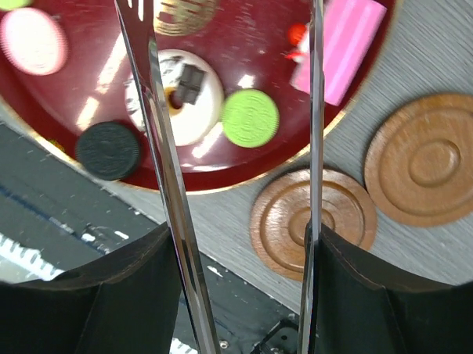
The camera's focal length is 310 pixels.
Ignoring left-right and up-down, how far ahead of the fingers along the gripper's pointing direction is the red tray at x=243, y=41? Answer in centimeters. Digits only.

14.1

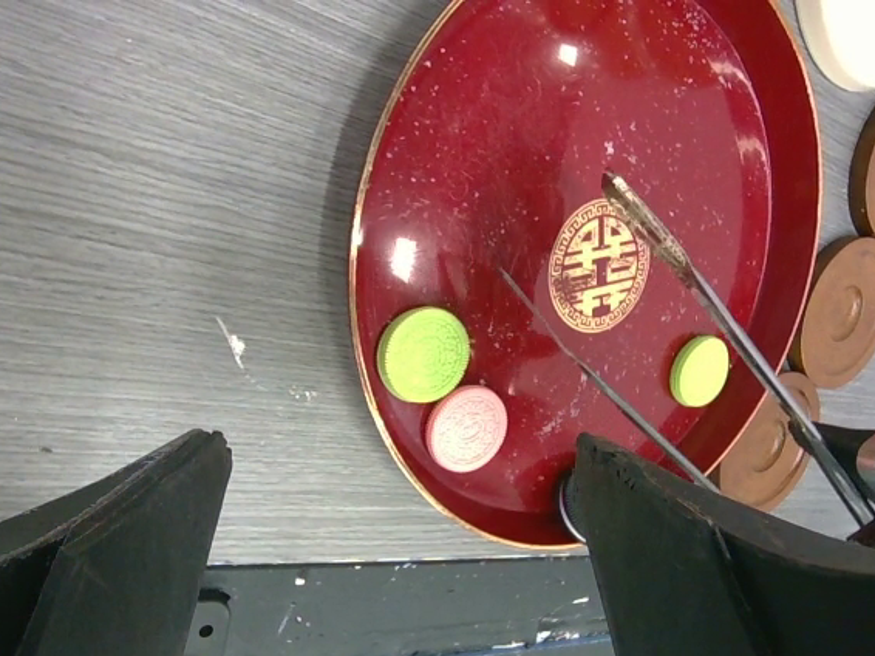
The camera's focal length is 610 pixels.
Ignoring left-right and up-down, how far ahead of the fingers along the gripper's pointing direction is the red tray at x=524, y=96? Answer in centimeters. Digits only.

18.8

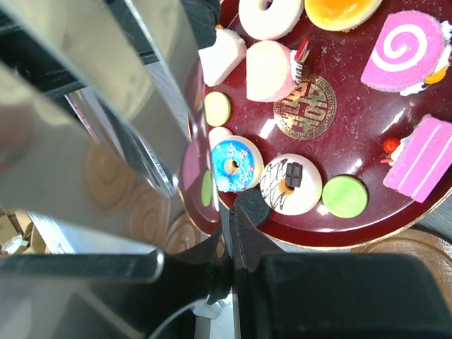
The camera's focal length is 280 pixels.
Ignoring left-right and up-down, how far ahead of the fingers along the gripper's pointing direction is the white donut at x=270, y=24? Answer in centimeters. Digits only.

20.3

